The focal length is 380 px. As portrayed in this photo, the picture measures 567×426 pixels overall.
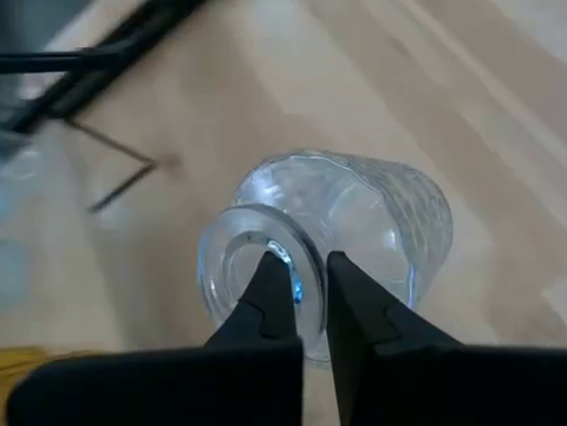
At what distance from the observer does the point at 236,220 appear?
0.379ft

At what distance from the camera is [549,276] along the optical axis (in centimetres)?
32.1

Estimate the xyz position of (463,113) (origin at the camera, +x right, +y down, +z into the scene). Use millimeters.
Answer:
(175, -97, 378)

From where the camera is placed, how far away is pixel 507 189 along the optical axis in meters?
0.35

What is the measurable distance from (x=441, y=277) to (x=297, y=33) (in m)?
0.33

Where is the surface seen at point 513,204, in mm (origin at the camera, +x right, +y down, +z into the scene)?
(202, -8, 344)

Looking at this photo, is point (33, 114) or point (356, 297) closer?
point (356, 297)

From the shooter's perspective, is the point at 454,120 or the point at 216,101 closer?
the point at 454,120

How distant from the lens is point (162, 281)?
46.4cm

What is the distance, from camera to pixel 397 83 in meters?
0.41

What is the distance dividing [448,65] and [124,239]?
1.425 feet

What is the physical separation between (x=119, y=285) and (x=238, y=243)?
427mm

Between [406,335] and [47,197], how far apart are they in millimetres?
641

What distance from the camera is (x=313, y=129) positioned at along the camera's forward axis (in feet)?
1.43

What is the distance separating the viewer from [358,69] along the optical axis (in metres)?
0.43

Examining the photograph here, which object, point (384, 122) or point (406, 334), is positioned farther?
point (384, 122)

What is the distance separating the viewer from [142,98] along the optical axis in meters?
0.56

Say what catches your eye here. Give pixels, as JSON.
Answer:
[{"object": "clear vase", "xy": [349, 231]}]
